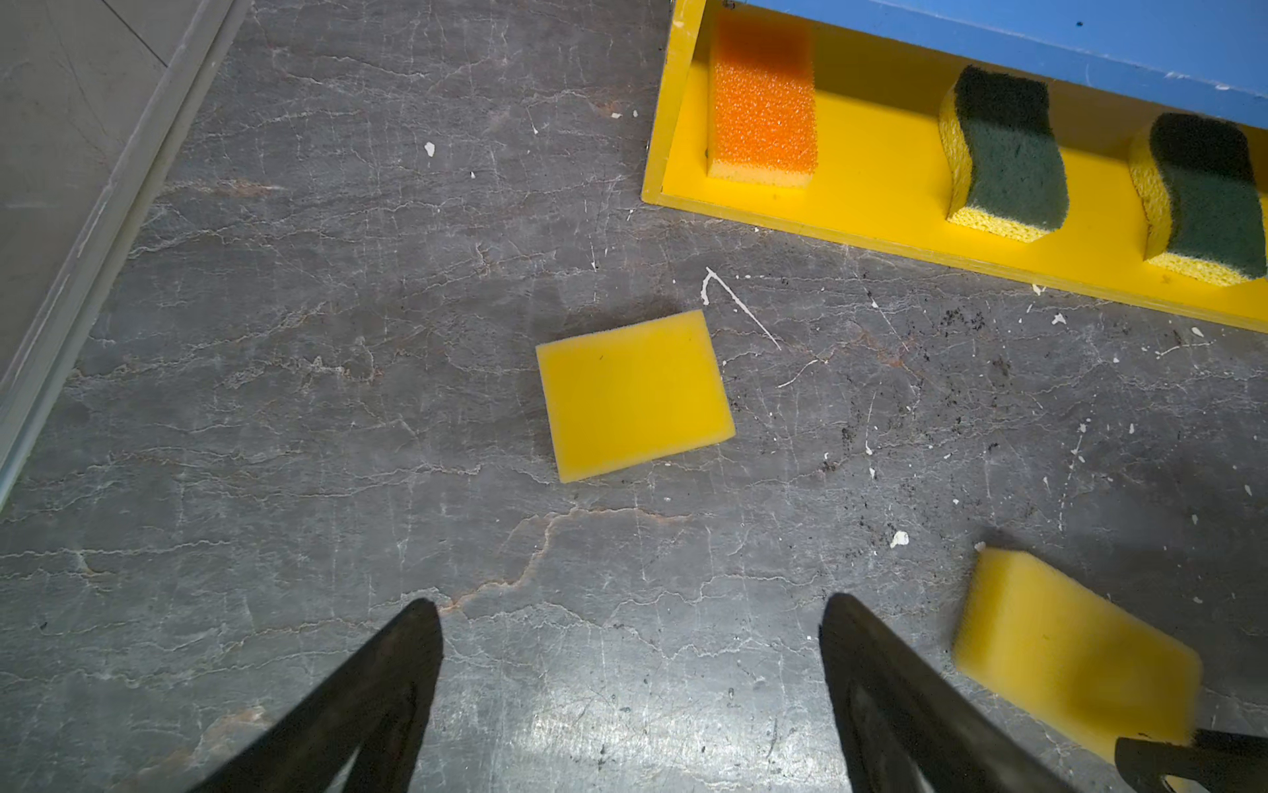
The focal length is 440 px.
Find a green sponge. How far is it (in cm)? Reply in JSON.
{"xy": [1010, 199], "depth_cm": 29.2}
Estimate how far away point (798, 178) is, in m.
0.293
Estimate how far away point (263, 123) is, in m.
0.292
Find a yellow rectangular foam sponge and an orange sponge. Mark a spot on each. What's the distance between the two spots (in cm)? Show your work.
Yellow rectangular foam sponge: pixel (631, 384), depth ≈ 24.2 cm
Orange sponge: pixel (763, 147), depth ≈ 28.6 cm
Gap in the image plane ≈ 16.6 cm
Depth gap = 28.6 − 24.2 = 4.4 cm
Total distance = √(gap in the image plane² + depth gap²) = √(16.6² + 4.4²) = 17.2 cm
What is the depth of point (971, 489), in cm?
27.9
